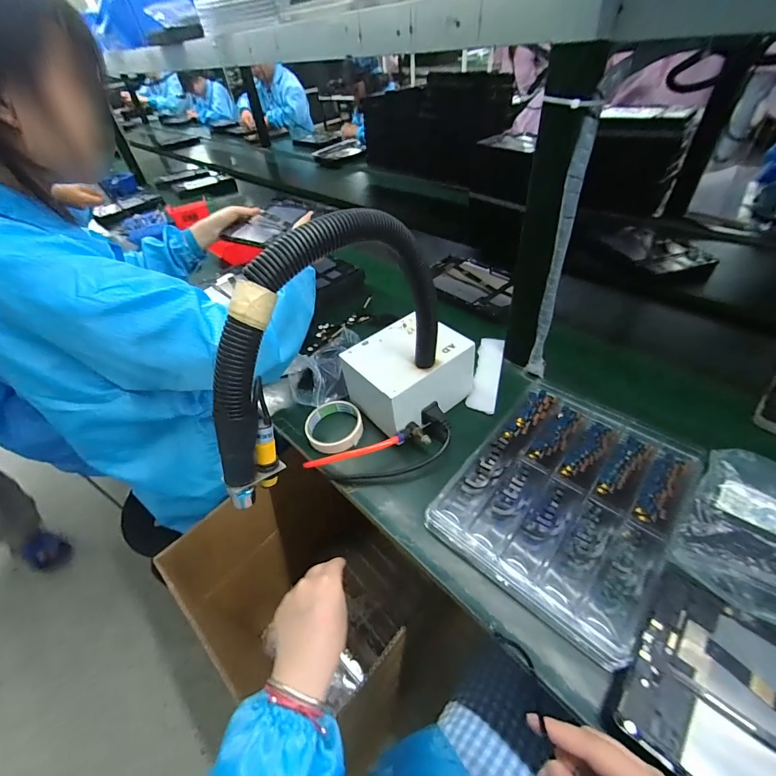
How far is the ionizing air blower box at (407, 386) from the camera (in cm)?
56.0
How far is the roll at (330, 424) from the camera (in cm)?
56.3
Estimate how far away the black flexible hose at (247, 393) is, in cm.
35.0
